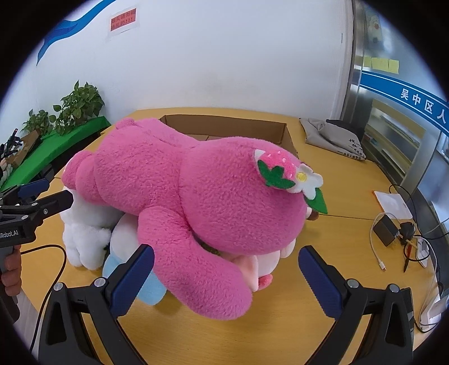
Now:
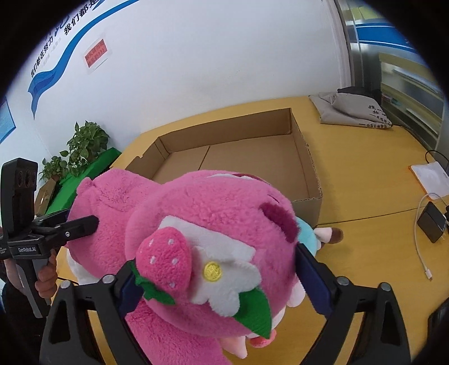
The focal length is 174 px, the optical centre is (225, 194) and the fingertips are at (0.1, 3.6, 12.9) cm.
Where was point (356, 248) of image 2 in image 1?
[324, 233]
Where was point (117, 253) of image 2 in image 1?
[169, 177]
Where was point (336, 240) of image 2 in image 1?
[313, 218]
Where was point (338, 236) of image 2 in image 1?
[315, 216]
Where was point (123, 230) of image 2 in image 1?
[179, 159]
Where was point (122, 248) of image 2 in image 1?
[176, 173]
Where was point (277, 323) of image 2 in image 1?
[272, 269]
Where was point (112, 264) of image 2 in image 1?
[162, 186]
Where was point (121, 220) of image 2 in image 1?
[176, 151]
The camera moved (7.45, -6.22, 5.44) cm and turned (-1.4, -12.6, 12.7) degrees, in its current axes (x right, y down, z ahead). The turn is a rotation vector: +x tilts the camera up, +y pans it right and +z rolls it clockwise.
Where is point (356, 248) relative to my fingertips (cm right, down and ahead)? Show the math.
Match in image 1: (324, 233)
Lens distortion: too large to triangulate
Depth ≈ 20.0 cm
Right of the camera ≈ 20.1 cm
Down from the camera ≈ 8.2 cm
From the fingertips = (right, down, depth) - fingertips = (20.1, 8.2, 20.0) - (0.1, 3.6, 12.9) = (20.0, 4.6, 7.1) cm
If I closed now, would that point be between the fingertips? no
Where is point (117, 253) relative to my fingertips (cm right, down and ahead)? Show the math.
Match in image 1: (169, 177)
Lens distortion: too large to triangulate
Depth ≈ 12.4 cm
Right of the camera ≈ -9.5 cm
Down from the camera ≈ 5.2 cm
From the fingertips = (right, down, depth) - fingertips = (-9.5, 5.2, 12.4) - (0.1, 3.6, 12.9) = (-9.6, 1.6, -0.5) cm
If I closed now, would that point be between the fingertips? no
